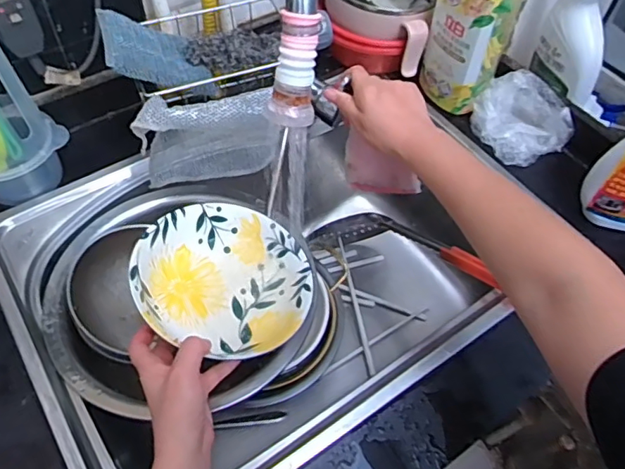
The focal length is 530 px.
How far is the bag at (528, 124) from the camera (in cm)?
69.7
